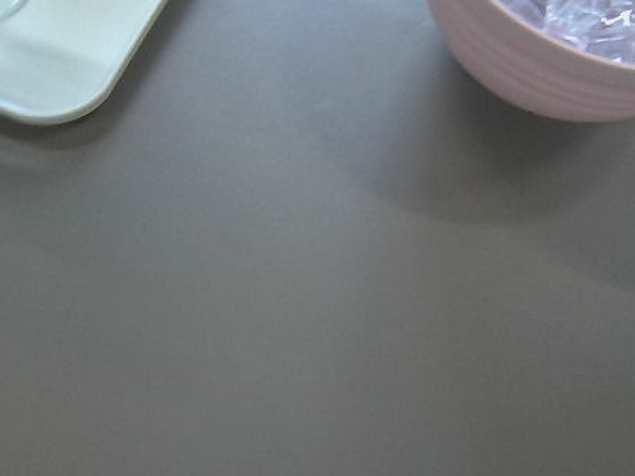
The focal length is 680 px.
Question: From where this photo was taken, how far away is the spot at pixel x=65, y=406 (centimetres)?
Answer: Roughly 28.7 centimetres.

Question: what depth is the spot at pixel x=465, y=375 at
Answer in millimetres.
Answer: I'd estimate 310 millimetres.

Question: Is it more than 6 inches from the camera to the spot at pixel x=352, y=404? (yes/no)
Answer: Yes.

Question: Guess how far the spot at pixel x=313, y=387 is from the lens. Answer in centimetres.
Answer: Looks like 30.0 centimetres.

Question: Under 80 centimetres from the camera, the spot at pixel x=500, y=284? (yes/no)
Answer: Yes.

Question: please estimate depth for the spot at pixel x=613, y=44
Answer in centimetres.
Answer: It's roughly 33.2 centimetres from the lens.

